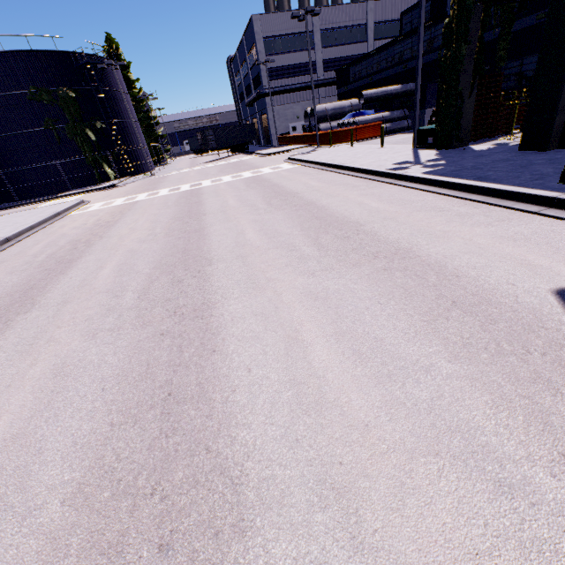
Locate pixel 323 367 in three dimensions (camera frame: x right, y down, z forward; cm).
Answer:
(46, 95, 316)

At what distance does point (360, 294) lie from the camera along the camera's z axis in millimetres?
4312

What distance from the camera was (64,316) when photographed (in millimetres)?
5301

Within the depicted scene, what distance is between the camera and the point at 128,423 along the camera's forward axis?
2938 mm

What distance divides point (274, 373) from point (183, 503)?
1.39m

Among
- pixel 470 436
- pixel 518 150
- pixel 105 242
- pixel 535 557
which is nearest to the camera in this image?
pixel 535 557

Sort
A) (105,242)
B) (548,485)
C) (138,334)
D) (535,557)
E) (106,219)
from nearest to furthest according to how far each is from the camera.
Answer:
(535,557) → (548,485) → (138,334) → (105,242) → (106,219)

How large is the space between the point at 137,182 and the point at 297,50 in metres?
28.9

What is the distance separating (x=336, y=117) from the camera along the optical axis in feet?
105

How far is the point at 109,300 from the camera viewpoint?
557 cm

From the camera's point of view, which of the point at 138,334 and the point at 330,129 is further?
the point at 330,129

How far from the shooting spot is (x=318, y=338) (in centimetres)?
360

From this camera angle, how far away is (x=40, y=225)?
14445 millimetres

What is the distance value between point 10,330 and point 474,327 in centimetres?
747

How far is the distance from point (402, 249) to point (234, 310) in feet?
11.1

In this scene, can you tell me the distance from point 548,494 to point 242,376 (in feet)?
8.65

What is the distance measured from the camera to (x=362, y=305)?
405 cm

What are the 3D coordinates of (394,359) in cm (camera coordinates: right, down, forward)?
(122, 85, 309)

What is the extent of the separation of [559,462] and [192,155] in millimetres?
77989

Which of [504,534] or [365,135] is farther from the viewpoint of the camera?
[365,135]

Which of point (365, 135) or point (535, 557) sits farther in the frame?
point (365, 135)

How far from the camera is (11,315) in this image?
18.7ft

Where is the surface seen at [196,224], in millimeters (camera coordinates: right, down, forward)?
(-2947, -1980, 9672)
